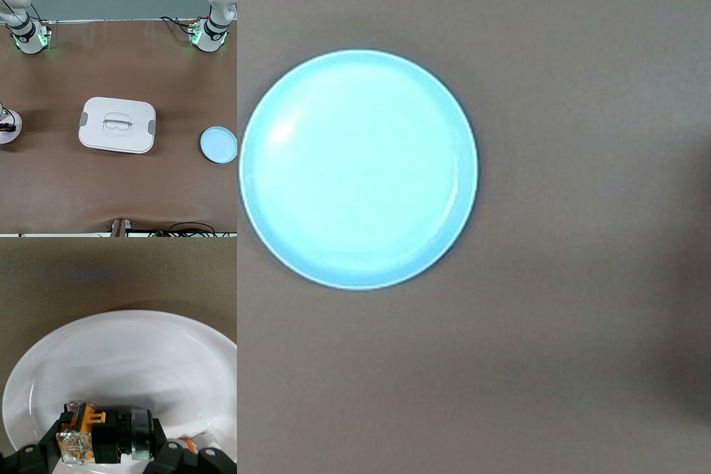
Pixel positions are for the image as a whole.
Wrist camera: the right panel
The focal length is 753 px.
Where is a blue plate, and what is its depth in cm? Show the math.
Pixel: (361, 169)
Edges: (239, 170), (477, 170)
Span in the image = 477 - 239 = 238 px
Real span: about 18.7 cm
Distance from the camera = focal length * real span / span in the image = 753 * 18.7 / 238 = 59.2 cm
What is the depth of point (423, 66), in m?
0.595
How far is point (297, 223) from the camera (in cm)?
60.4
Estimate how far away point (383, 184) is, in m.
0.601
